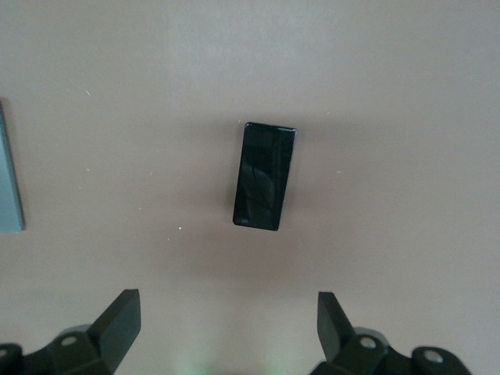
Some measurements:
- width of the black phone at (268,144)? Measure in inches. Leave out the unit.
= 2.8
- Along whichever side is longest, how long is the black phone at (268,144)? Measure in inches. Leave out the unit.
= 6.2
